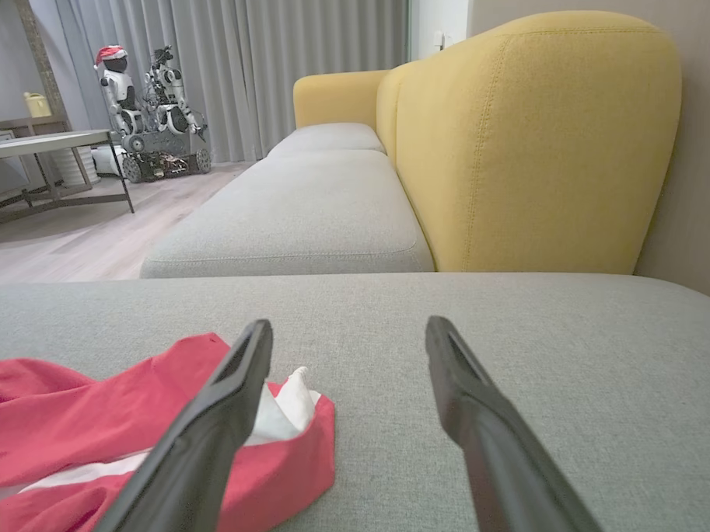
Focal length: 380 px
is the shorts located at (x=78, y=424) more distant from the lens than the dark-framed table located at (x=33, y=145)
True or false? false
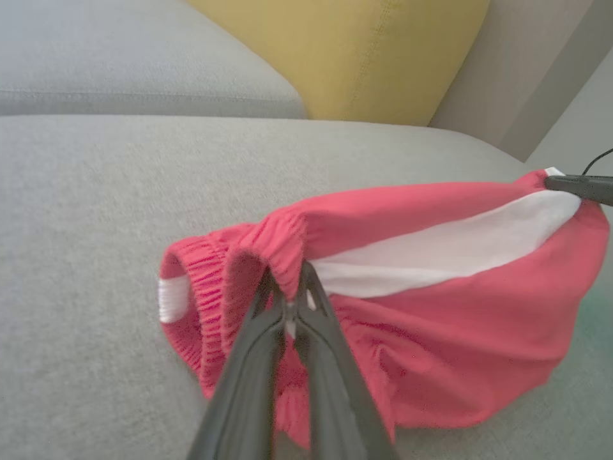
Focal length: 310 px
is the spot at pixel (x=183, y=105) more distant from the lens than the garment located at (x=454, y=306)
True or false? true
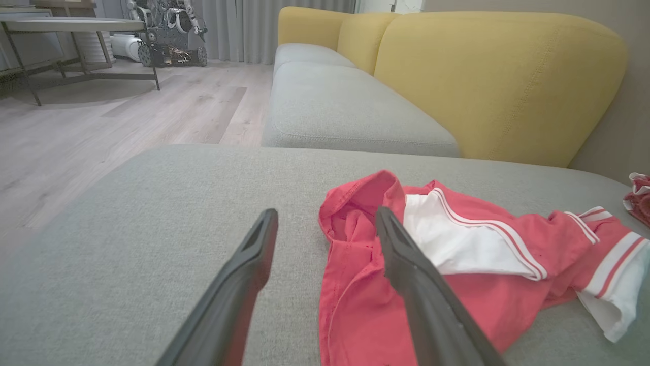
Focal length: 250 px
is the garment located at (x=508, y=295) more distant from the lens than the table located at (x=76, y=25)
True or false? false
